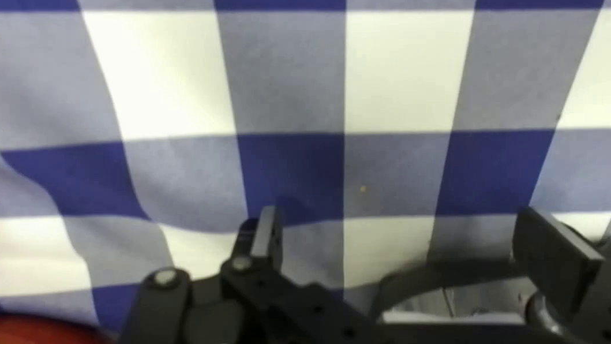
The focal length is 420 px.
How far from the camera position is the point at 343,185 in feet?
0.536

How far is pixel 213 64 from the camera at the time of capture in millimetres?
136

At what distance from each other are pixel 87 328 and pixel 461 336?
0.196 metres

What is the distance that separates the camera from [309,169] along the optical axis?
15.9 centimetres

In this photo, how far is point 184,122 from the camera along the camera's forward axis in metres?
0.147

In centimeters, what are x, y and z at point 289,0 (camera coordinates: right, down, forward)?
(-0.4, -5.0, 12.4)

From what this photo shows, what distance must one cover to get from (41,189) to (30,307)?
3.08 inches

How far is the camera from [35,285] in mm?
198

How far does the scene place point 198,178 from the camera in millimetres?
161

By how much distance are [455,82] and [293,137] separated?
0.058m

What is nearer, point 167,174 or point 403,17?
point 403,17

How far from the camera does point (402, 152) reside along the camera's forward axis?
0.506 feet

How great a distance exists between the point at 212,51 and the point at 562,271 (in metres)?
0.128

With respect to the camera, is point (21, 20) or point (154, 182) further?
point (154, 182)

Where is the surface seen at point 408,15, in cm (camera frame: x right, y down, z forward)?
(3.1, -4.7, 12.6)

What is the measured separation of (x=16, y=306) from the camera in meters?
0.206

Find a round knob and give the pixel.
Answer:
[543, 315]

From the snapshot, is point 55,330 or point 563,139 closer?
point 563,139
